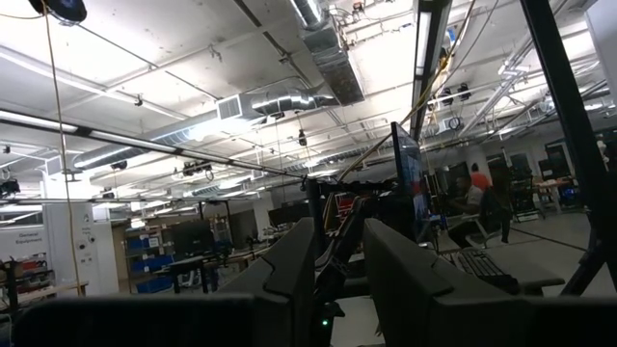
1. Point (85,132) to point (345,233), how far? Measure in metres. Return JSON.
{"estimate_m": 3.04}
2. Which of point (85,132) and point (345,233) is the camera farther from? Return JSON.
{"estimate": "point (85,132)"}
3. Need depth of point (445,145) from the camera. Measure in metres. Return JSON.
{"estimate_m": 5.55}
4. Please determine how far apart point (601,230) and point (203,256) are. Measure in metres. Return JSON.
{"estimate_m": 4.36}
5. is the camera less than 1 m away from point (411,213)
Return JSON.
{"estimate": true}
